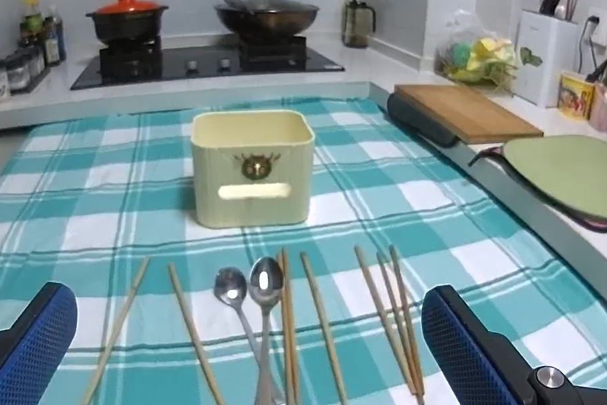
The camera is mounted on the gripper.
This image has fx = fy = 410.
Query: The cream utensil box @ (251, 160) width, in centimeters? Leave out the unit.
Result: 15.3
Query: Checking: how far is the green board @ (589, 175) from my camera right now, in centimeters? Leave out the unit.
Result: 52.4
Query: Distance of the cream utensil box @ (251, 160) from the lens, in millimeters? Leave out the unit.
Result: 516
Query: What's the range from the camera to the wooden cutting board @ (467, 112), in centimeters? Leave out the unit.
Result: 75.3
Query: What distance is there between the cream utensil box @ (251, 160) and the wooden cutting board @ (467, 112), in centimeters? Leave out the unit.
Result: 51.6
